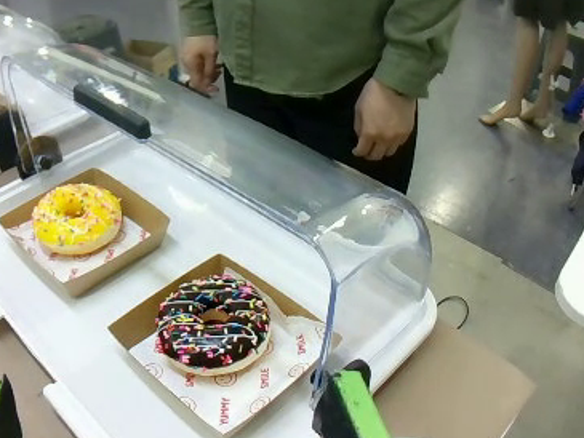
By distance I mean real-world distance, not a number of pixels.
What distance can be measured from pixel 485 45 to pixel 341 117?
230.5 cm

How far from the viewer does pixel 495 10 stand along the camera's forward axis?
3321mm

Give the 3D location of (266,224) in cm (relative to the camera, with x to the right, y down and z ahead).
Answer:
(-2.6, 0.6, 60.1)

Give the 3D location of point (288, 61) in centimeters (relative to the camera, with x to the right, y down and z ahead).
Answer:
(-0.1, -22.6, 81.3)

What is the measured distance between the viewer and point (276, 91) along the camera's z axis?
858 mm

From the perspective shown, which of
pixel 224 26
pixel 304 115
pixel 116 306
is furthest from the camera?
pixel 304 115

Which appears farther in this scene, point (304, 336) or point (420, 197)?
point (420, 197)

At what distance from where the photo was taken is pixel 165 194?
0.640 metres

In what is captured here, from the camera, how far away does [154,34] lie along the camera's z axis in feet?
9.660

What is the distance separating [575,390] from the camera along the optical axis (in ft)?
4.220

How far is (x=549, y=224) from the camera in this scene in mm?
1774

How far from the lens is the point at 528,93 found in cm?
230.6

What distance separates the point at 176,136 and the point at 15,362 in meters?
0.255

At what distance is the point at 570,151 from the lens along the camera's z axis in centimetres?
211.4

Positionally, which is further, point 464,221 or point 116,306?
point 464,221

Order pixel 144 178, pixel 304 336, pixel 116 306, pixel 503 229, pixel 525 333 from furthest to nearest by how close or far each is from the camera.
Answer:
pixel 503 229, pixel 525 333, pixel 144 178, pixel 116 306, pixel 304 336

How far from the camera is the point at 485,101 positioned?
7.855 feet

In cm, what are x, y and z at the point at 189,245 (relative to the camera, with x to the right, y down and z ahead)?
(-10.2, 2.7, 57.6)

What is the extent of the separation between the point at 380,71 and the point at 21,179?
475 mm

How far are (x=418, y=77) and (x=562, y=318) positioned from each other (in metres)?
1.040

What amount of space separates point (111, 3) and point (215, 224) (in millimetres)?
2483

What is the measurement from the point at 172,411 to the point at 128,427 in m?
0.036
